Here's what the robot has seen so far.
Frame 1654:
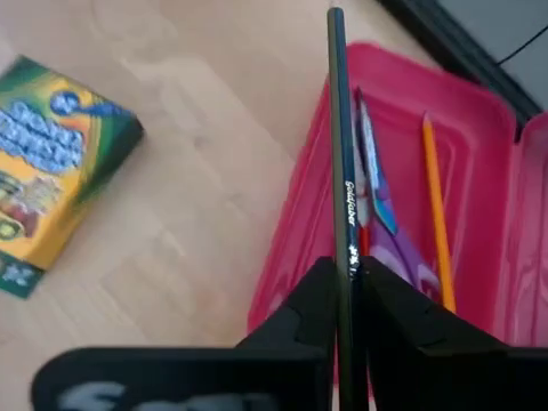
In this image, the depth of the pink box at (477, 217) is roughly 25 cm.
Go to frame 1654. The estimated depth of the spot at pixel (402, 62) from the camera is 25 cm.
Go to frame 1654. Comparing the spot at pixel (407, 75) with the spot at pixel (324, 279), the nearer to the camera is the spot at pixel (324, 279).
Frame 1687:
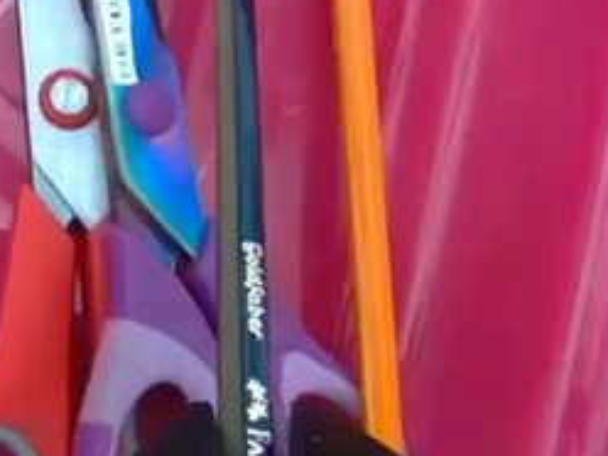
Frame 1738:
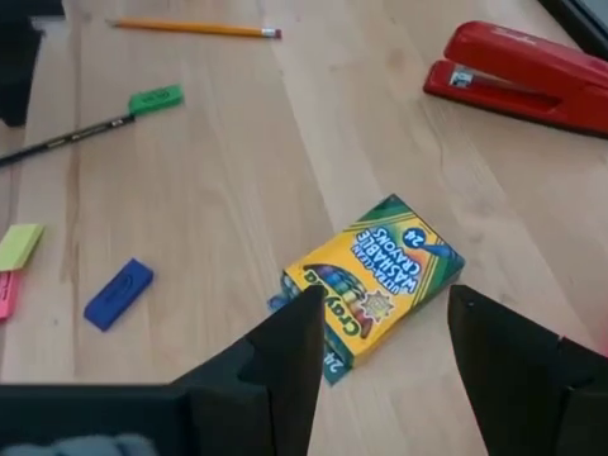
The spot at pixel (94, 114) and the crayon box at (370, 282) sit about 31 cm from each other.
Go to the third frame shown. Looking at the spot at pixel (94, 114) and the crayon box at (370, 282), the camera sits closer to the crayon box at (370, 282).
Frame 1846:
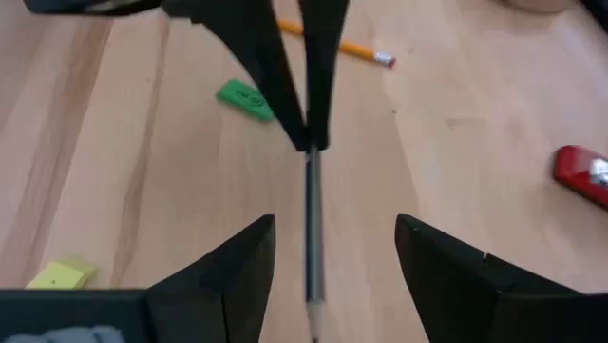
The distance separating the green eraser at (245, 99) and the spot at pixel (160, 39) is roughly 10 cm.
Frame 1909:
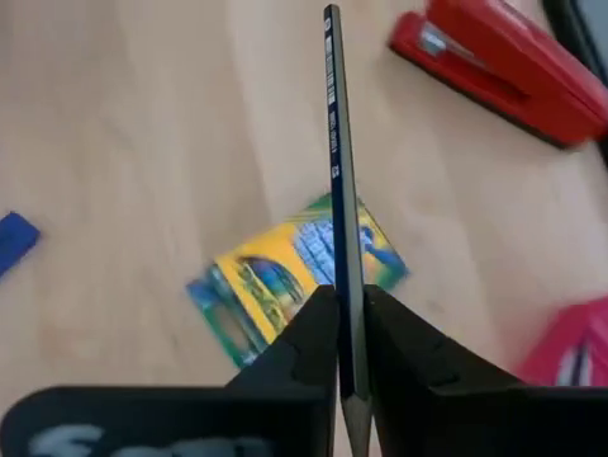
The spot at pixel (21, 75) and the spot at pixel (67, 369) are 18 cm apart.
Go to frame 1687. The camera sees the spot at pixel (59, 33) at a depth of 15 cm.
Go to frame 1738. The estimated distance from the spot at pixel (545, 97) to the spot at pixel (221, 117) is 29 cm.
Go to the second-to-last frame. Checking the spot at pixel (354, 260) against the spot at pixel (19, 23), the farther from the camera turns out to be the spot at pixel (19, 23).
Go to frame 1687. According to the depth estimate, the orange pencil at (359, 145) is 16 cm from the camera.
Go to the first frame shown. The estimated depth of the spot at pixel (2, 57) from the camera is 25 cm.
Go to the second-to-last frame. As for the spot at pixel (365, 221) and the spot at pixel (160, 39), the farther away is the spot at pixel (160, 39).
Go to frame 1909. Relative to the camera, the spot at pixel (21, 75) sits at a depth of 26 cm.
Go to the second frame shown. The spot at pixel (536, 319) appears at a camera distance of 17 cm.
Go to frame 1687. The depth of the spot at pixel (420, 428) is 16 cm.
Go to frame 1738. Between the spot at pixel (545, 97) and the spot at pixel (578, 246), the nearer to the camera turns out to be the spot at pixel (578, 246).
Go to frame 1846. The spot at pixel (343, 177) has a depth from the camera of 22 cm.
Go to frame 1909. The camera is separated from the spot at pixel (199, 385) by 24 cm.
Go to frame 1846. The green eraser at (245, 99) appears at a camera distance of 24 cm.
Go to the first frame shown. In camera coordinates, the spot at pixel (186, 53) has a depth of 27 cm.
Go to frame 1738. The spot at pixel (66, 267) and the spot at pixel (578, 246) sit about 38 cm from each other.
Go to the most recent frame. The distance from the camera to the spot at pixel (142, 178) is 26 cm.
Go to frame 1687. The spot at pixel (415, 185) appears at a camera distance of 17 cm.
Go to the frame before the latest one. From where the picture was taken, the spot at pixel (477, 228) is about 22 cm away.
